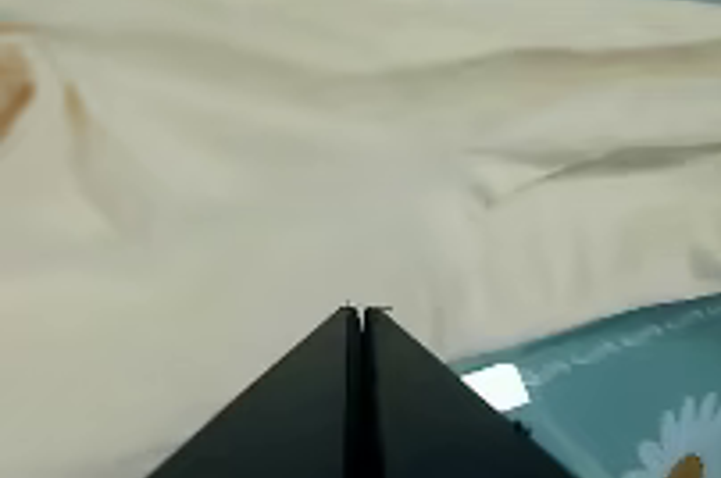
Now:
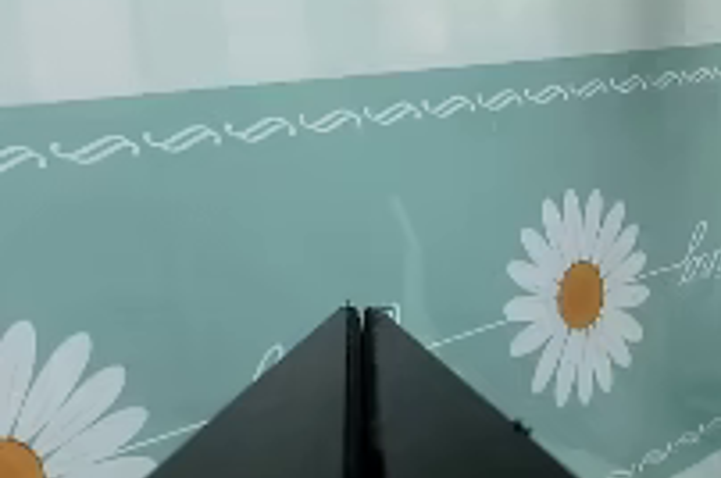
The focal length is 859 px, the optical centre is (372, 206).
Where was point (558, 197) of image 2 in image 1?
[675, 407]
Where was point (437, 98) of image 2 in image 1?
[586, 348]
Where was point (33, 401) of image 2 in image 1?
out of view
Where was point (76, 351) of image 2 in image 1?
out of view
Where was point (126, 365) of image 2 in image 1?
out of view
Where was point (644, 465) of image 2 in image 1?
out of view
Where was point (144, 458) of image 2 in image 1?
out of view
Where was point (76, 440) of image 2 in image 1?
out of view
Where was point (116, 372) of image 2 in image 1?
out of view
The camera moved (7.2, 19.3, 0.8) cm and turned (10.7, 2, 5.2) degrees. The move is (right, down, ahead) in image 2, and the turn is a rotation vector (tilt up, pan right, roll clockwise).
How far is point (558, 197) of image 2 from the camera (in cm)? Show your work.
Match in image 1: (675, 407)
Lens distortion: small
With the camera's turn undone = (675, 407) rotated by (-10.7, -2, -5.2) degrees = (684, 553)
Disparity in y = 553 − 197 = 356 px
Pixels from centre = 553 − 206 = 347 px
Depth = (focal length × move down − pixels from centre × move ahead) ÷ disparity = (859 × 19.3 − 347 × 0.8) ÷ 356 = (16578.7 − 277.6) ÷ 356 = 16301.1 ÷ 356 = 45.8 cm
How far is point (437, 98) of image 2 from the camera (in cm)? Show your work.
Match in image 1: (586, 348)
Lens distortion: small
With the camera's turn undone = (586, 348) rotated by (-10.7, -2, -5.2) degrees = (584, 498)
Disparity in y = 498 − 98 = 400 px
Pixels from centre = 498 − 206 = 292 px
Depth = (focal length × move down − pixels from centre × move ahead) ÷ disparity = (859 × 19.3 − 292 × 0.8) ÷ 400 = (16578.7 − 233.6) ÷ 400 = 16345.1 ÷ 400 = 40.9 cm
